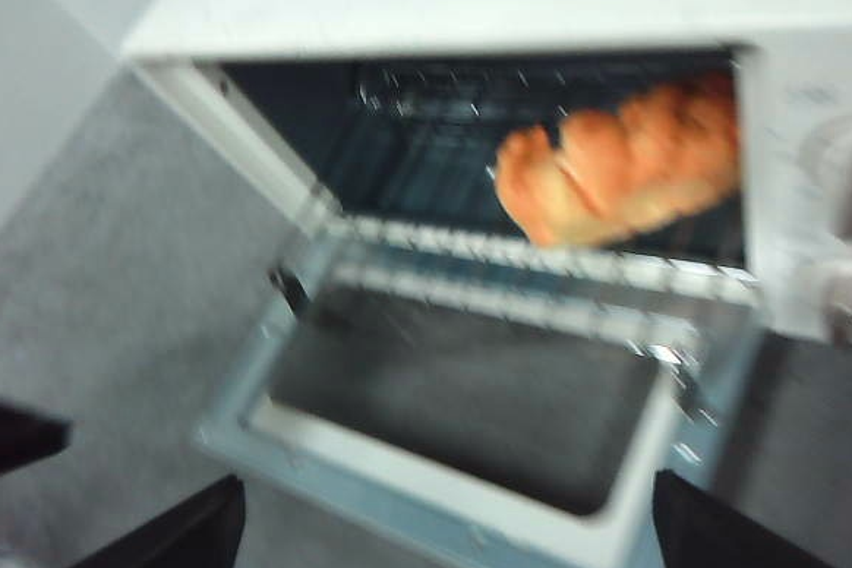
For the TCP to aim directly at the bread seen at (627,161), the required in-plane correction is 7 cm right and 4 cm up.
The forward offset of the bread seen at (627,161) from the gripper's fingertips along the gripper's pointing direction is 17 cm.
